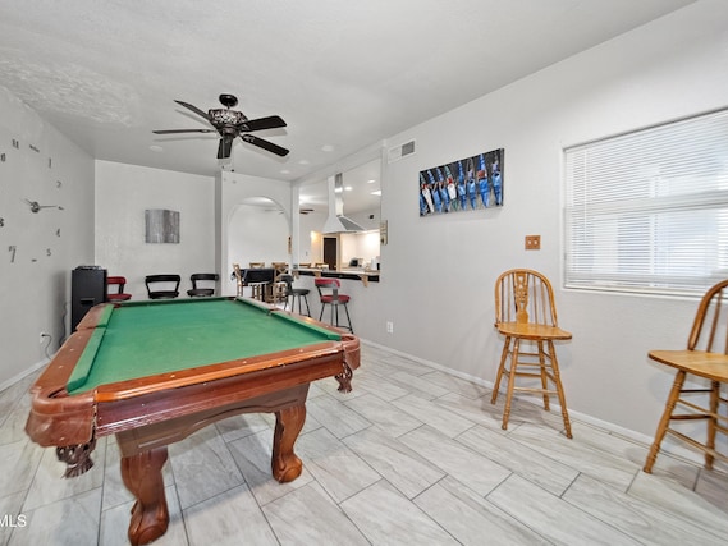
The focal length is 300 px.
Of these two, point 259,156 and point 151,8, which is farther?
point 259,156

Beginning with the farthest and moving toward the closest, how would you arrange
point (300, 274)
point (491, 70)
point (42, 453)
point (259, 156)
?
point (300, 274)
point (259, 156)
point (491, 70)
point (42, 453)

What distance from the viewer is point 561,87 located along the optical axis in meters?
2.38

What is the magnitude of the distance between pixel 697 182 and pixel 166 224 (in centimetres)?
629

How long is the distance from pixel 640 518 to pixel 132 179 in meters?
6.60

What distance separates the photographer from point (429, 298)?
3.32 metres

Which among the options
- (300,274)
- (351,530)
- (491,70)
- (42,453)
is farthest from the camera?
(300,274)

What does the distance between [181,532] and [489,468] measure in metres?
1.54

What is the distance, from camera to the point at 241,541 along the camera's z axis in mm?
1199

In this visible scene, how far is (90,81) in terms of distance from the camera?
97.2 inches

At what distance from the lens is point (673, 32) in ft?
6.33

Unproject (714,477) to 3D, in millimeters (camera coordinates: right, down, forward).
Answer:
(1861, 1092, 1727)

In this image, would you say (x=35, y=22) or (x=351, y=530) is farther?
(x=35, y=22)

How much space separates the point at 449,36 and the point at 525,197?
1328mm

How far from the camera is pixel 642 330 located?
6.73 ft

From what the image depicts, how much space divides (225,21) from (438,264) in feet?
8.60

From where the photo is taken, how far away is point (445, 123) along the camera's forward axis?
3.15m

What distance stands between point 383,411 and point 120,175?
539cm

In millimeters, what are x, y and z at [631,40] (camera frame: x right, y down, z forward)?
(1727, -1516, 2068)

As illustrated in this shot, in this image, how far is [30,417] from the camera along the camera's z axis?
0.74m

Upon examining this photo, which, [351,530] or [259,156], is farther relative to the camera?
[259,156]

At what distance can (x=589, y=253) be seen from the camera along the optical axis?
91.9 inches

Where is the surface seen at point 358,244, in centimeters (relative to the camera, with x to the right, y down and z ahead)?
(-22, -98, 1042)
